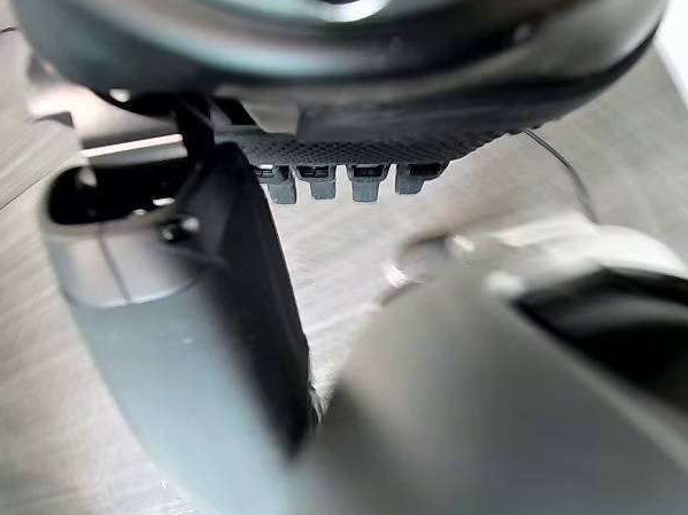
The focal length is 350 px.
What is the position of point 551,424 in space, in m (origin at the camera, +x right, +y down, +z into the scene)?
(0.055, 0.044, 0.090)

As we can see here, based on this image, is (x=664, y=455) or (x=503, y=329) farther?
(x=503, y=329)

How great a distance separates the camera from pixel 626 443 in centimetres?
8.3

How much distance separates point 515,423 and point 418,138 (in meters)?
0.078

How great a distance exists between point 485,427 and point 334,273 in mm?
527

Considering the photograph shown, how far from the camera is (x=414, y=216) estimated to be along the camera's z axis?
0.587 m

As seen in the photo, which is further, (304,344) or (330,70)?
(304,344)

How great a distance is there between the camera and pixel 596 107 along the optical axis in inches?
21.25

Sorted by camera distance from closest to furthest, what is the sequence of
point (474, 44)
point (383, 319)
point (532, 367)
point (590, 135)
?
1. point (474, 44)
2. point (532, 367)
3. point (383, 319)
4. point (590, 135)

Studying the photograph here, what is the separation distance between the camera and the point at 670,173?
53.0cm

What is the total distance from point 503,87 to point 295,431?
73 millimetres

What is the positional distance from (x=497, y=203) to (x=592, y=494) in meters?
0.552

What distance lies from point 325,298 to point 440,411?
53.1 centimetres

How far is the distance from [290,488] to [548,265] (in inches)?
5.84

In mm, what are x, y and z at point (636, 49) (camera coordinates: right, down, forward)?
(43, -31, 51)

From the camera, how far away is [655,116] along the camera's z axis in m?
0.523

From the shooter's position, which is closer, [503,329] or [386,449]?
[386,449]

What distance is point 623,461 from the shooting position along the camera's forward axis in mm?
80

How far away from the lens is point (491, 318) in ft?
0.404

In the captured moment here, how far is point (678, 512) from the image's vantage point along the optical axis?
0.069 metres

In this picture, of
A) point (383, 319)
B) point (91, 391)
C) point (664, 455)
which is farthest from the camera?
point (91, 391)

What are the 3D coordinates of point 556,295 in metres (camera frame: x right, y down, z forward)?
(0.084, 0.015, 0.136)

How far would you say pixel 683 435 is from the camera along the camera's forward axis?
0.080 m
